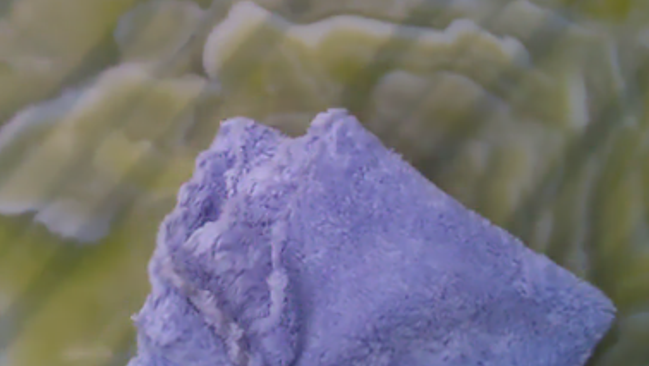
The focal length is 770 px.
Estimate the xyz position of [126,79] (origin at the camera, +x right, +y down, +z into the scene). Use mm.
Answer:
(-73, -38, 281)

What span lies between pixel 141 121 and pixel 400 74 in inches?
3.90

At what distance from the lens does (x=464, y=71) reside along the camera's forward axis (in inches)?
11.84

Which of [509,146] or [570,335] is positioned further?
[509,146]

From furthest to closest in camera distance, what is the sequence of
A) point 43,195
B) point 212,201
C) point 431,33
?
point 431,33, point 43,195, point 212,201

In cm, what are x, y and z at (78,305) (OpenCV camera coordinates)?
(-9.1, 4.5, 28.0)

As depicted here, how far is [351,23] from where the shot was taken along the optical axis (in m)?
0.293

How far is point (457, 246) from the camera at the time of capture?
0.241m

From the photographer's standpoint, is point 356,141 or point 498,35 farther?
point 498,35

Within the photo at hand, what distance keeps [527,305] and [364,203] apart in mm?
59

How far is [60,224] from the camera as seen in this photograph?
0.278 metres

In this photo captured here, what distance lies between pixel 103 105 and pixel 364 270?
0.117 meters

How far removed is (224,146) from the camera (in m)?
0.239

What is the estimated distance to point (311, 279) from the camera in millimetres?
232

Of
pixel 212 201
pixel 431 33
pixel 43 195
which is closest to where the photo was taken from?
pixel 212 201

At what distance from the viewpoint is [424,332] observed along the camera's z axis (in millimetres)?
237

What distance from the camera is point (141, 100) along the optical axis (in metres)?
0.282

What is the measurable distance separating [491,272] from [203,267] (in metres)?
0.088

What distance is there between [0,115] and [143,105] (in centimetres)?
5.1

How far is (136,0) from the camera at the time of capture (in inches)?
11.05

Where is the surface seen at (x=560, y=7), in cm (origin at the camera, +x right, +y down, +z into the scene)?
(9.0, -6.7, 30.6)

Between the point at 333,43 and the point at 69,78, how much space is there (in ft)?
0.324

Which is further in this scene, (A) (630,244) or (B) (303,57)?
(A) (630,244)
